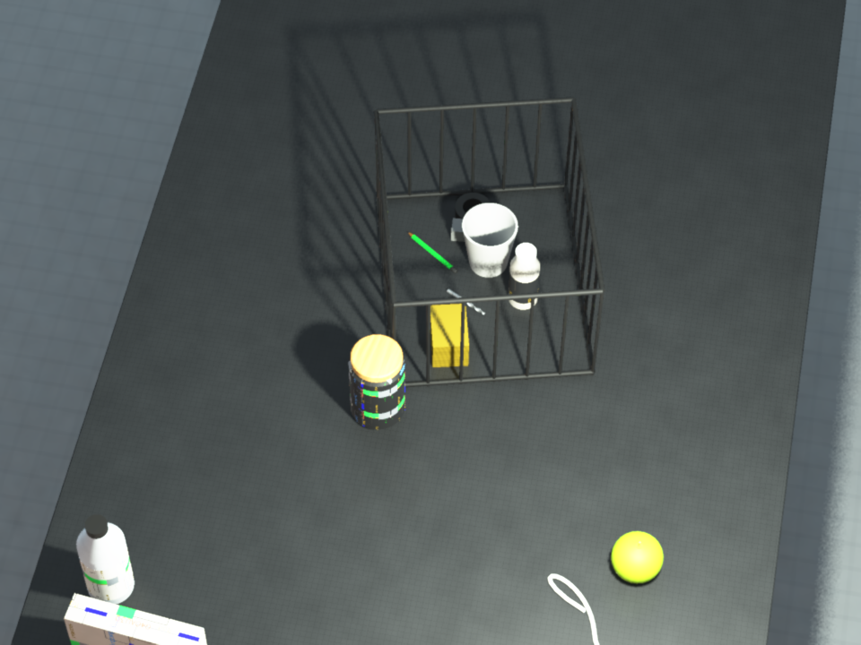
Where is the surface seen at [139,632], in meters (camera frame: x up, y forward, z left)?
(-0.409, 3.003, 0.384)

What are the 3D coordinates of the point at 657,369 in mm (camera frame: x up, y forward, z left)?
(-69, 3345, -334)

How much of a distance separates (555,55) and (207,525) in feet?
3.297

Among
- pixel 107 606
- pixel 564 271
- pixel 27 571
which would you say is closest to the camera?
pixel 107 606

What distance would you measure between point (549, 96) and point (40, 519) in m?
1.160

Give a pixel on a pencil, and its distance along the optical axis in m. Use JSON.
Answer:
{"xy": [433, 253], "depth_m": 3.451}

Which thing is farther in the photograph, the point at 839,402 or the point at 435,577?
the point at 839,402

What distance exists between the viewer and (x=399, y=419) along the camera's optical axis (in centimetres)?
328.6

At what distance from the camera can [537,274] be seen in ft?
10.970

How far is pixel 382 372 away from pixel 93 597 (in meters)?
0.504

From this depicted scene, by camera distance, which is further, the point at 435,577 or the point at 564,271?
the point at 564,271

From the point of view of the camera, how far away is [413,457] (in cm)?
326.0

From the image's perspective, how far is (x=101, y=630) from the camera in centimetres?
301.0

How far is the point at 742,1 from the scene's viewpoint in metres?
3.745

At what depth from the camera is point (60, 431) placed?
4.050 m

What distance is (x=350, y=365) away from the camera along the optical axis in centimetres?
319.9

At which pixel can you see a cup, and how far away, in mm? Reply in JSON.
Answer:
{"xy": [489, 237], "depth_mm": 3447}

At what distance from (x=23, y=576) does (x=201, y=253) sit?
2.539 ft

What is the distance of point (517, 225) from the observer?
3.373 metres
